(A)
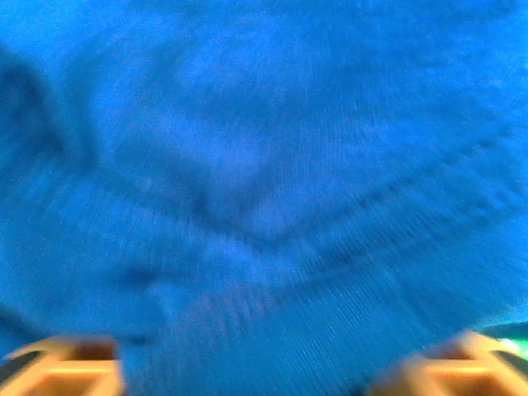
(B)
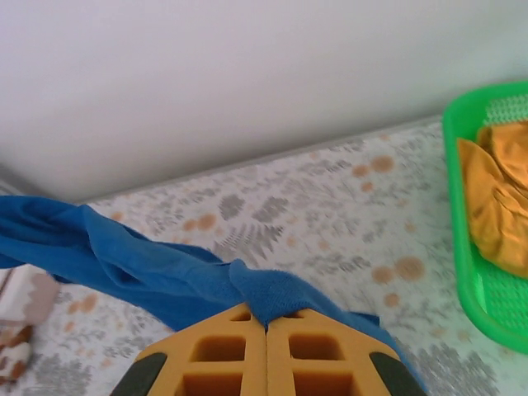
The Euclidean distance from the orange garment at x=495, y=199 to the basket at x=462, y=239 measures 10.5cm.
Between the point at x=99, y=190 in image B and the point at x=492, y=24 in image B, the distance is 92.0cm.
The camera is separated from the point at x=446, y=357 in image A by 6.2cm.
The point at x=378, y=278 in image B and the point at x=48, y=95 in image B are 68.4cm apart.
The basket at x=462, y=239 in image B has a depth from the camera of 38.1cm.
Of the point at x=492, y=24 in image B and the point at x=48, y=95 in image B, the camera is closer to the point at x=492, y=24 in image B.
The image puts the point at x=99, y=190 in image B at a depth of 88.2cm.
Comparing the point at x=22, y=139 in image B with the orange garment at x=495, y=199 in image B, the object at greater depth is the point at x=22, y=139 in image B.
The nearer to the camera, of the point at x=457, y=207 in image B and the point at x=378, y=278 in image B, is the point at x=457, y=207 in image B.
